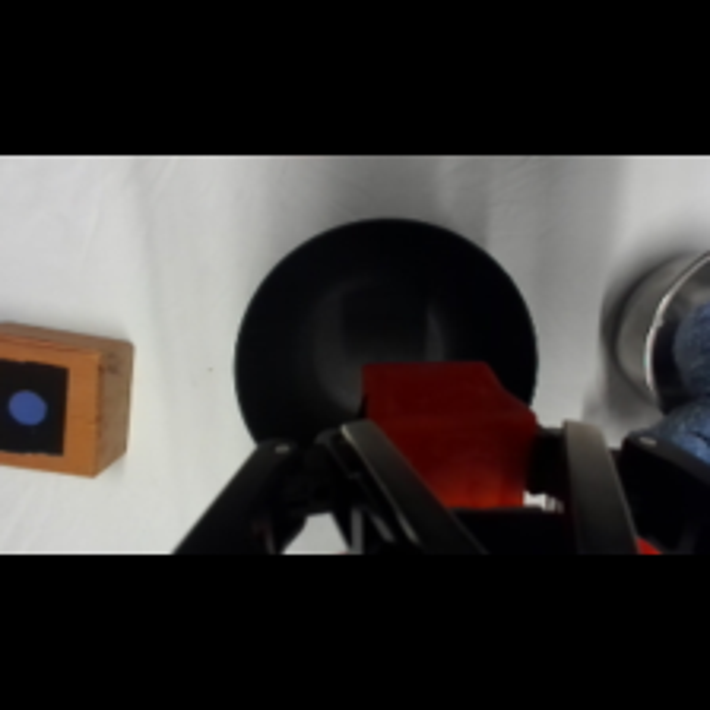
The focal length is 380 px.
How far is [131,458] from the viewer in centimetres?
28.9

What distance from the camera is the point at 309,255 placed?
21.9cm

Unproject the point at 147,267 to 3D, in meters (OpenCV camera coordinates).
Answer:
(-0.144, -0.064, 0.264)

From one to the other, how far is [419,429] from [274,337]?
15.1 cm

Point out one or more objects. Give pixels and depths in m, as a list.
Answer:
- red cube (448,432): 0.121 m
- black bowl (318,340): 0.275 m

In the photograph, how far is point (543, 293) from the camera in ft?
0.91

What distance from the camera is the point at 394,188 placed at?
0.855 ft

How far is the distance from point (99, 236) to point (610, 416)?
393 mm

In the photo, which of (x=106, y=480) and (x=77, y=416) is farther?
(x=106, y=480)

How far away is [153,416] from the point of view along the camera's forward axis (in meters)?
0.28

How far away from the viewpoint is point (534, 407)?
293 millimetres

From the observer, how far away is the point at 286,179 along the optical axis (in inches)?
10.11

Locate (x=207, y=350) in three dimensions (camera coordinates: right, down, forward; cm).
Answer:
(-10.7, -0.7, 27.6)

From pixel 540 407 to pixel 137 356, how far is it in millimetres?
300

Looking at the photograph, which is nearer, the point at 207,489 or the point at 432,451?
the point at 432,451

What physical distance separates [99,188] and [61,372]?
12.3cm

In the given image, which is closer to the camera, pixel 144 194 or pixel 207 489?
pixel 144 194

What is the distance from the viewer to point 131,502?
0.29 m
